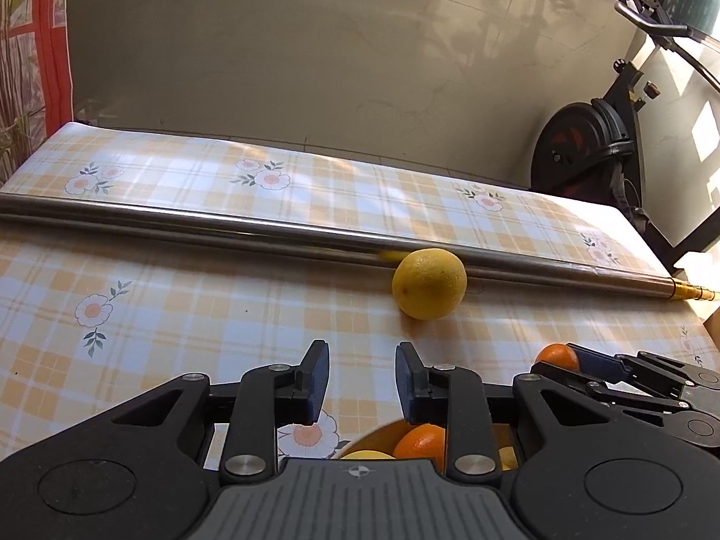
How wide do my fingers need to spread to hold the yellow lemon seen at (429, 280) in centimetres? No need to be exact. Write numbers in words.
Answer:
Six centimetres.
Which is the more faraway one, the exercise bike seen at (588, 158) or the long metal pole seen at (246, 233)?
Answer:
The exercise bike.
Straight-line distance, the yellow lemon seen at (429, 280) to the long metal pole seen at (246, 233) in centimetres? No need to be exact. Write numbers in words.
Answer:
Fifteen centimetres.
